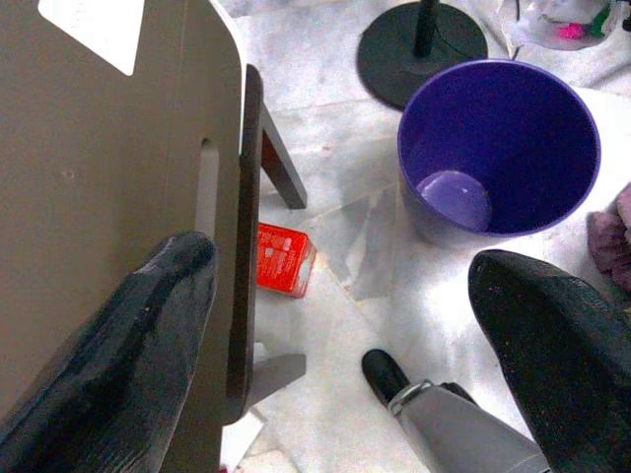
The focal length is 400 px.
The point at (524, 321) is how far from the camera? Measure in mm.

Estimated at 79 millimetres.

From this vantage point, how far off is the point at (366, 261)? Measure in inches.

Estimated at 31.2 inches.

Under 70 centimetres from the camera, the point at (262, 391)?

yes

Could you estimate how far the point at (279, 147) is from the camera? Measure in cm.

Depth: 61.7 centimetres.

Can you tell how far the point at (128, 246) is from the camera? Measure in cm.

About 21.2 centimetres from the camera.

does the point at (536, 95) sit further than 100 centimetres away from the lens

no

